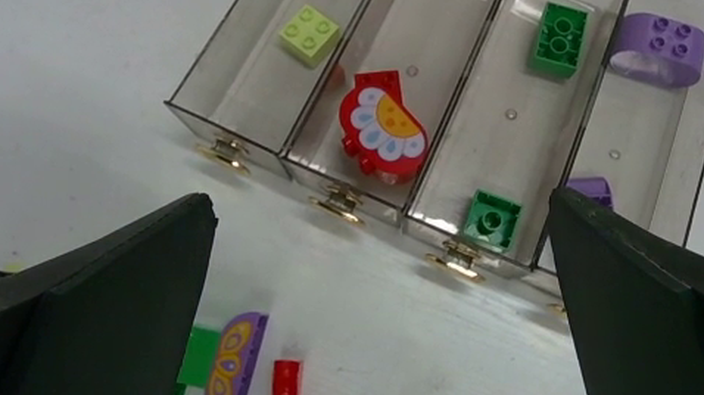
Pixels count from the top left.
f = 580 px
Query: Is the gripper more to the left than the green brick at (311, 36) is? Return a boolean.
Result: false
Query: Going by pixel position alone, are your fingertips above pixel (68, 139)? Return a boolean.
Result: false
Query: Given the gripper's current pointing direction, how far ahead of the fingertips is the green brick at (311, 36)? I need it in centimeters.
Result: approx. 23.5 cm
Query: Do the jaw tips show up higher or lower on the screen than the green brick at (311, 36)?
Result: lower
